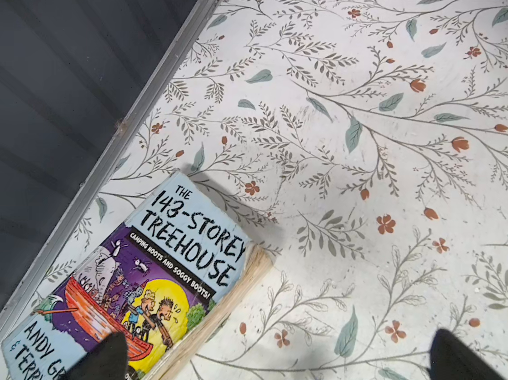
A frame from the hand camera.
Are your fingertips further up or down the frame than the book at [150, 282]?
down
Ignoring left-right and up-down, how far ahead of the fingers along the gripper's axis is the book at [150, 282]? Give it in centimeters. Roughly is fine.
about 13 centimeters
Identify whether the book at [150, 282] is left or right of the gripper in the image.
left
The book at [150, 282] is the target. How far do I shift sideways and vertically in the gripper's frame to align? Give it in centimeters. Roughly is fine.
10 centimeters left, 10 centimeters down
